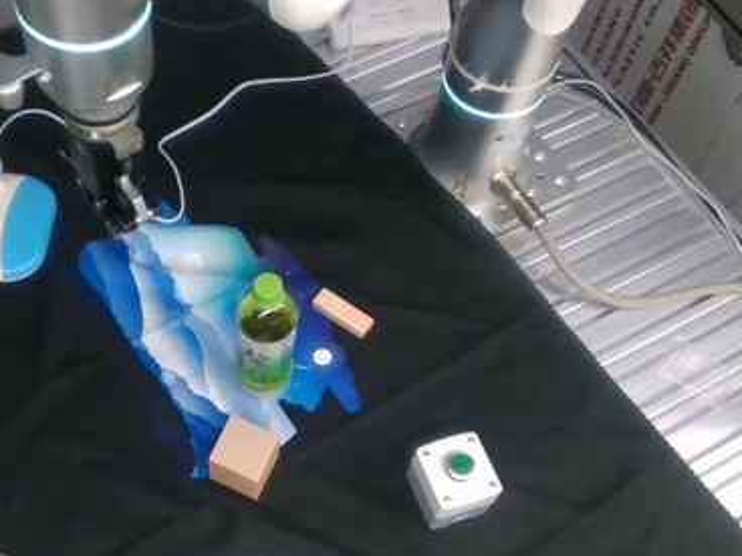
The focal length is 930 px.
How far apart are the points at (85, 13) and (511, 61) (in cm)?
54.3
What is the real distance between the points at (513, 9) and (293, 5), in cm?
41.5
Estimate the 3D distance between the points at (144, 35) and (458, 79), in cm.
48.5
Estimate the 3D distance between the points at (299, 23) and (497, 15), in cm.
40.9
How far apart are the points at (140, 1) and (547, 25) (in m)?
0.49
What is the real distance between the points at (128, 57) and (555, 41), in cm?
52.2
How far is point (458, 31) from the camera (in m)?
1.05
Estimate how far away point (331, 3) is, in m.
0.66
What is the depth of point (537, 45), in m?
0.99
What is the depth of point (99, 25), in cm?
66.1
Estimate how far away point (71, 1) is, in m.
0.64
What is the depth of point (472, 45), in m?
1.03
